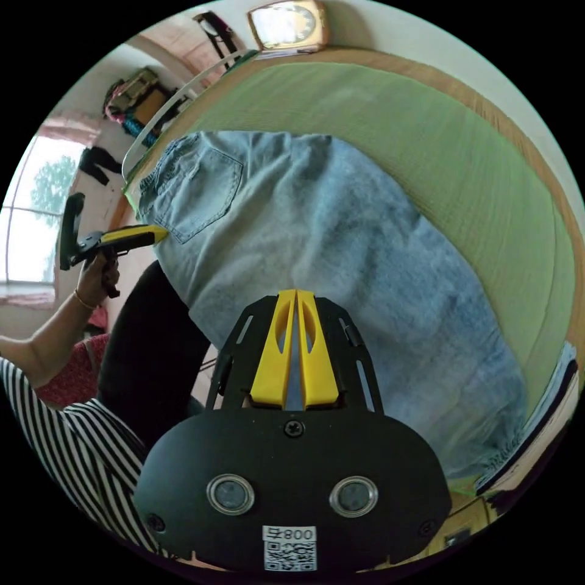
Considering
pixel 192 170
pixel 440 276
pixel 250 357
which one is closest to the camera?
pixel 250 357

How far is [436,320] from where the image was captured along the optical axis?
152mm

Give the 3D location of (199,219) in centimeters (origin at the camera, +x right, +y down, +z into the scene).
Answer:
(-16.5, -13.5, 25.1)

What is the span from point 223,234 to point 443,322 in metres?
0.31

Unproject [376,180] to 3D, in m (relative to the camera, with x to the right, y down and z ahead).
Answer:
(0.098, -0.142, 0.165)

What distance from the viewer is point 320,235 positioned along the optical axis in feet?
0.64

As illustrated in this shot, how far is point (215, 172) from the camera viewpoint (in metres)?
0.24

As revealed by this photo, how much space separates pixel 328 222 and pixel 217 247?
161 millimetres

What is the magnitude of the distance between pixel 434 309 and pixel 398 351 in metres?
0.06

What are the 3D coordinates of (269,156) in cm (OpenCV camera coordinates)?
(-4.0, -21.6, 20.8)

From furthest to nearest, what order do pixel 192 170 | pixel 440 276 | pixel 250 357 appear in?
pixel 192 170 > pixel 440 276 > pixel 250 357

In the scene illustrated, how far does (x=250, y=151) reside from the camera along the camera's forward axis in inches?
8.44

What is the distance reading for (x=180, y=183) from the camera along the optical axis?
26.7 centimetres

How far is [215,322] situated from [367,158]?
299 mm

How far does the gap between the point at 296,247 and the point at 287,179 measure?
0.10 m

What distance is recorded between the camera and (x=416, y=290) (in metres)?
0.16

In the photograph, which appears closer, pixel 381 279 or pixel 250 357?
pixel 250 357

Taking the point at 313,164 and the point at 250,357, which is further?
the point at 313,164

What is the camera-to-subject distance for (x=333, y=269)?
0.19 metres

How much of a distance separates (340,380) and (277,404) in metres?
0.03

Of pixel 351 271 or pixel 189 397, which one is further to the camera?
pixel 189 397

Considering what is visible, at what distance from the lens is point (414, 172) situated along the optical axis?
16.7cm

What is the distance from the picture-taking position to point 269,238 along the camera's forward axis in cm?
21.8
